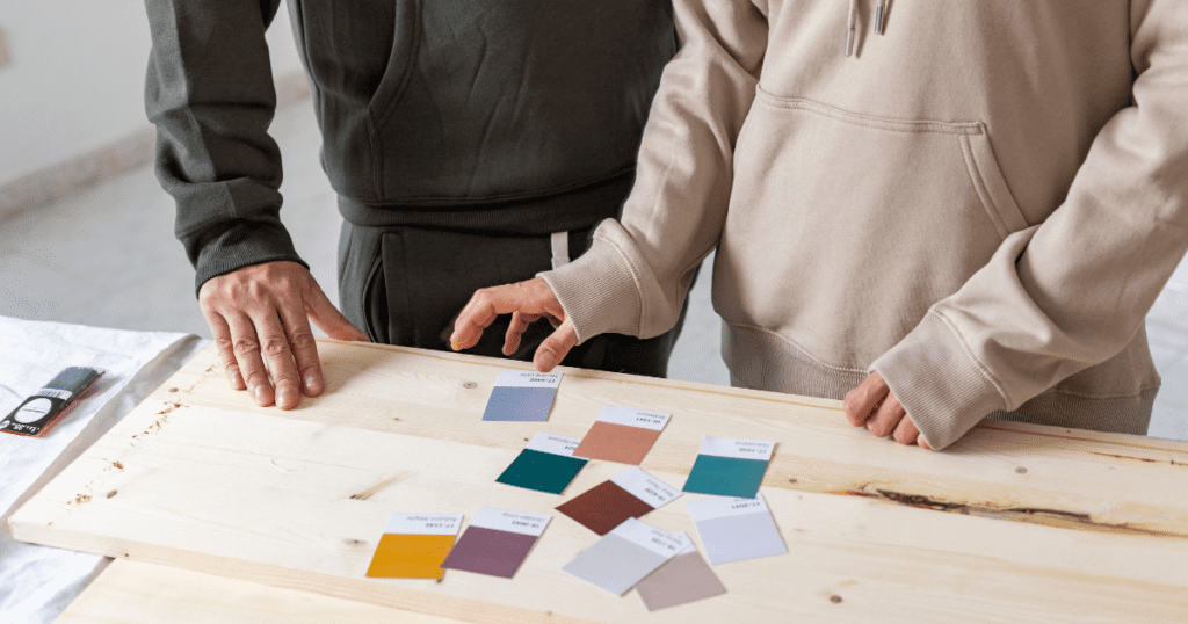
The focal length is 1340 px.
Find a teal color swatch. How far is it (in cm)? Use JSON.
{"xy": [542, 471], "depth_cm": 101.7}
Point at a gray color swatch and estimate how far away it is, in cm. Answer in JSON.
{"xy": [614, 565], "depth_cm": 92.0}
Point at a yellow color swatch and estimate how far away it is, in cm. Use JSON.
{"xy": [411, 557], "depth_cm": 93.1}
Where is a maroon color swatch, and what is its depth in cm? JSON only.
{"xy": [490, 552], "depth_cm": 93.3}
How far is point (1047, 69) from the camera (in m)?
1.021
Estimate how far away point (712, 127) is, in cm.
118.6
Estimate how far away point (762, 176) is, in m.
1.158
